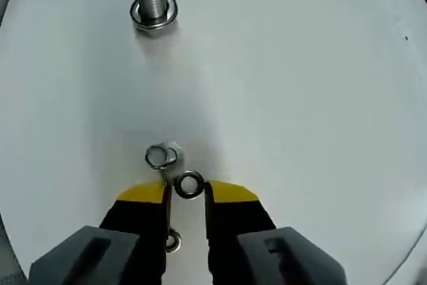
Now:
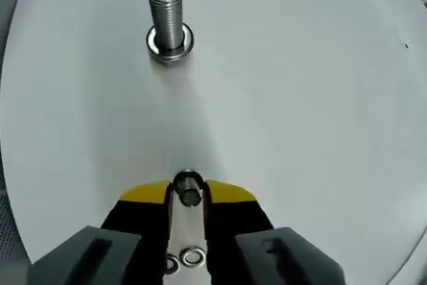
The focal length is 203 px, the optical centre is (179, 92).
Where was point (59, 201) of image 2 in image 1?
[37, 175]
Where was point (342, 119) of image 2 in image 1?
[340, 102]
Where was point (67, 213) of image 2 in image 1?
[44, 187]
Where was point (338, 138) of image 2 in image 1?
[336, 122]
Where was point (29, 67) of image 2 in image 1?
[21, 43]
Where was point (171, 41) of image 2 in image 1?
[153, 9]
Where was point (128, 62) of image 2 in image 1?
[113, 35]
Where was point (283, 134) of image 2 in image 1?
[274, 112]
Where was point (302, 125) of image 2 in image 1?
[296, 104]
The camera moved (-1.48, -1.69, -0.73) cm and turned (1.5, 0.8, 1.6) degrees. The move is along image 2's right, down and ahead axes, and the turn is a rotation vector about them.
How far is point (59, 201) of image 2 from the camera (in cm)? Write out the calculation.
Same point in image 1: (37, 175)
Lens distortion: too large to triangulate
Estimated depth ≈ 12.5 cm
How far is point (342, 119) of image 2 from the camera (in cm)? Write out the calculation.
Same point in image 1: (340, 102)
Lens distortion: too large to triangulate
Estimated depth ≈ 14.1 cm
